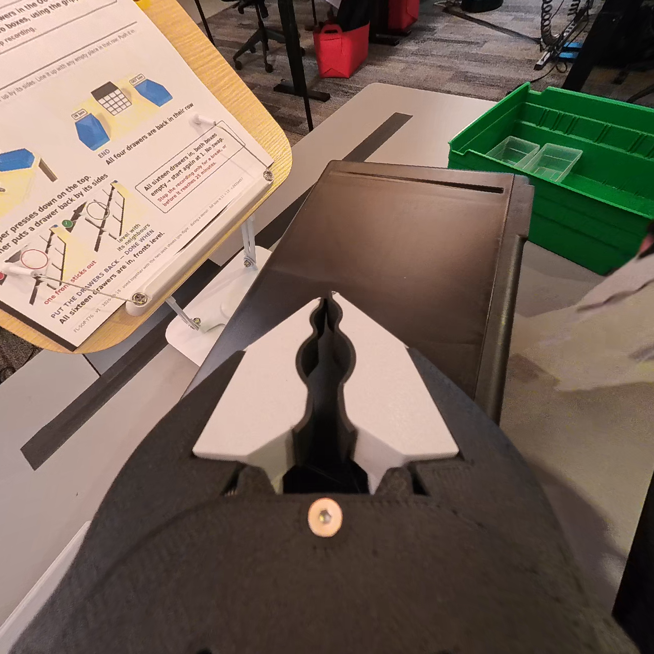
[request] which is deeper the black cabinet located at (407, 240) or the point at (157, 177)
Options: the point at (157, 177) | the black cabinet located at (407, 240)
[reply] the point at (157, 177)
[request] which is deeper the wooden stand located at (253, 123) or the green bin located at (584, 170)
Options: the wooden stand | the green bin
[reply] the green bin
[request] which is deeper the point at (445, 37) or the point at (210, 21)
Options: the point at (445, 37) | the point at (210, 21)
[reply] the point at (210, 21)
[request] which is deeper the point at (615, 92) or the point at (636, 584)
Options: the point at (615, 92) | the point at (636, 584)
[reply] the point at (615, 92)
